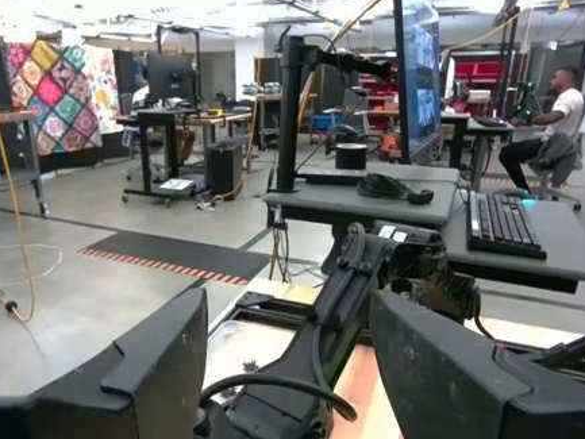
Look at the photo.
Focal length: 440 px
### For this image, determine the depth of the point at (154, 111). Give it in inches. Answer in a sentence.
From the viewpoint of this photo, the point at (154, 111) is 164.1 inches away.

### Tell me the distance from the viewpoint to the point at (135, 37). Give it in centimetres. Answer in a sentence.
Along the camera's viewing axis, the point at (135, 37) is 598.0 centimetres out.

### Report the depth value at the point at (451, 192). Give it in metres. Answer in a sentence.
Measured from the camera, the point at (451, 192) is 1.169 metres away.

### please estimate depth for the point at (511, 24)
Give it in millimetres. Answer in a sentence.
From the lens, the point at (511, 24) is about 5488 millimetres away.

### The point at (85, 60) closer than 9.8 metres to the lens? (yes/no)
yes

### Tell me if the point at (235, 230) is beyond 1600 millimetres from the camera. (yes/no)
yes

